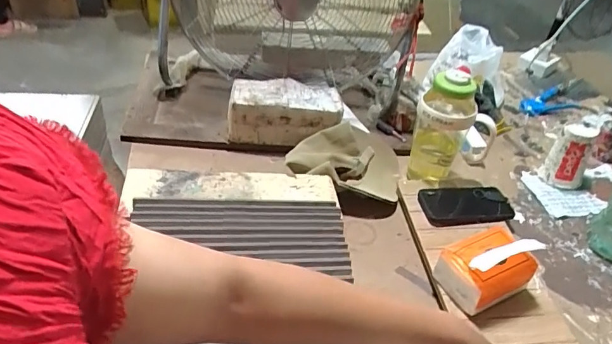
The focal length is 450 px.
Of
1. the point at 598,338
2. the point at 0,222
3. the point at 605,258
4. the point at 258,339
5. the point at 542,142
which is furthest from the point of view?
the point at 542,142

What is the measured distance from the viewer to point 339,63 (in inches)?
45.87

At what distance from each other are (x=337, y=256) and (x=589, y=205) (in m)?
0.595

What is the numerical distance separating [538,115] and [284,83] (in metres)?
0.668

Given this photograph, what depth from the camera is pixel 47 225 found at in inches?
7.75

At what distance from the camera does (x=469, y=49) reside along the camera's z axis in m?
1.060

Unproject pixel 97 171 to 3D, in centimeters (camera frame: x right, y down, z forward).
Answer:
(-11.8, 0.0, 25.5)

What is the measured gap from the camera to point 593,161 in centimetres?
96.8

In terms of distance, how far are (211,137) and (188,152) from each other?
0.061 m

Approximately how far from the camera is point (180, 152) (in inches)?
36.38

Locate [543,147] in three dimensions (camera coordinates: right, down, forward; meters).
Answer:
(0.554, -0.056, 1.031)

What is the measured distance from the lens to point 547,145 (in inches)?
40.94

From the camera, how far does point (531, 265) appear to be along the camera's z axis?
0.644 meters

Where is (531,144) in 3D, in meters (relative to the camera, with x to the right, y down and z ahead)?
(0.528, -0.064, 1.033)

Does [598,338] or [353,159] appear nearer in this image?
[598,338]

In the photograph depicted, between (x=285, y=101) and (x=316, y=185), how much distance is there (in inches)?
7.91

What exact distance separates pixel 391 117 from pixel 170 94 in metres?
0.516

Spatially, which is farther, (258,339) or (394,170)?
(394,170)

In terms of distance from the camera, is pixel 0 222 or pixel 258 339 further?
pixel 258 339

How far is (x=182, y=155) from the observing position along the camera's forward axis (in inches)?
36.20

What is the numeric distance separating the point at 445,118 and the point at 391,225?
215mm

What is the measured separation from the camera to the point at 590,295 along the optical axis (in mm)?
729

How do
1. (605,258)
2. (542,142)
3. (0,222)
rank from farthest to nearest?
(542,142) → (605,258) → (0,222)
